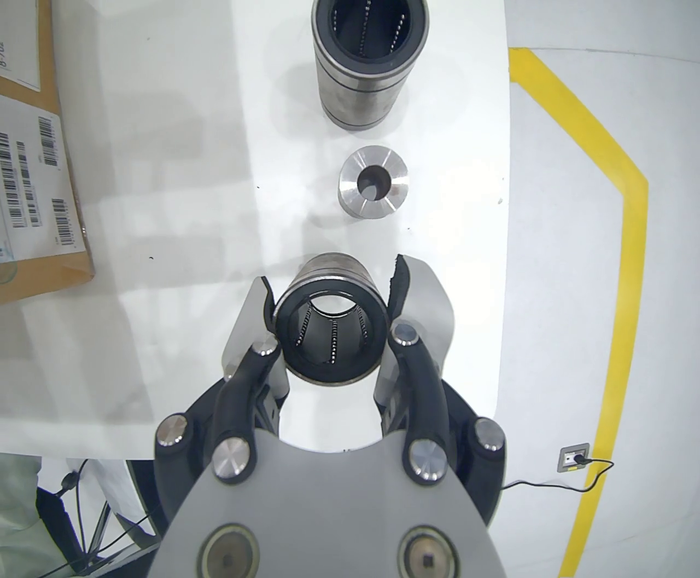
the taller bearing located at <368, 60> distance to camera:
4 in
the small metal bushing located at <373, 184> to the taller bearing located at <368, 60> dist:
2 in
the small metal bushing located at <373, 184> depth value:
6 in
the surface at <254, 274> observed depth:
8 in
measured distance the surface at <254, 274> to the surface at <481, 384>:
8 in
